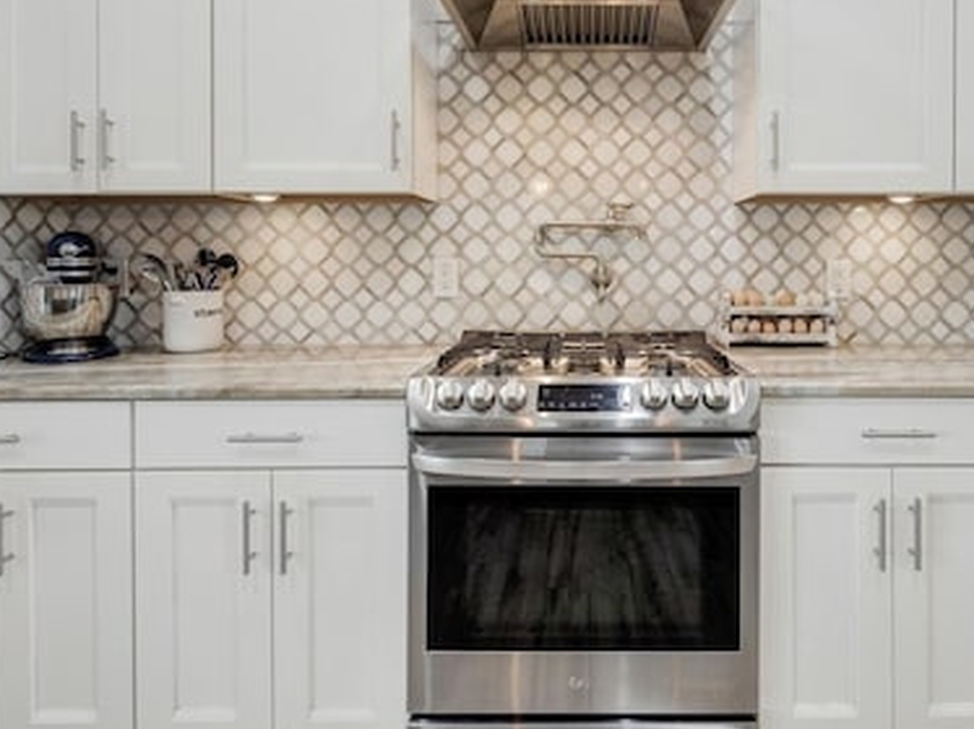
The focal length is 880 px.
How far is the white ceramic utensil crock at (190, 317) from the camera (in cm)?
262.1
